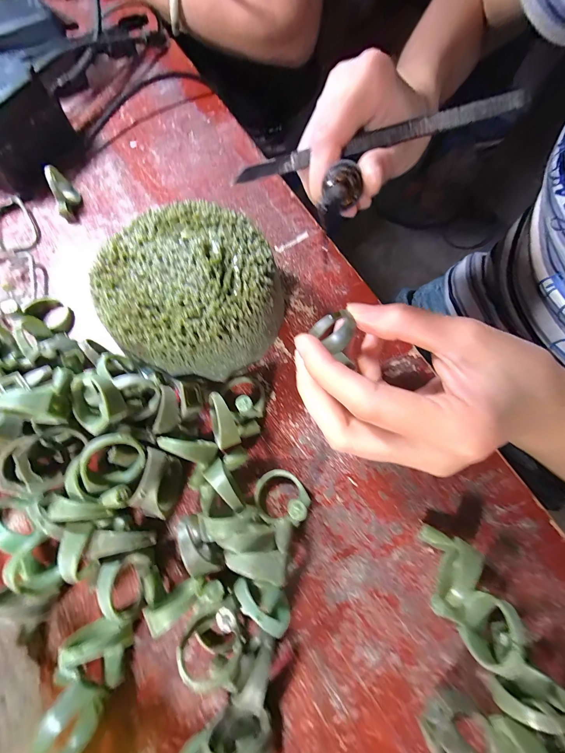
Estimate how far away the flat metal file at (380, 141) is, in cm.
16.5
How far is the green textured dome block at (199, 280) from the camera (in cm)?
17.5
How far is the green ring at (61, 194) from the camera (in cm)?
21.9
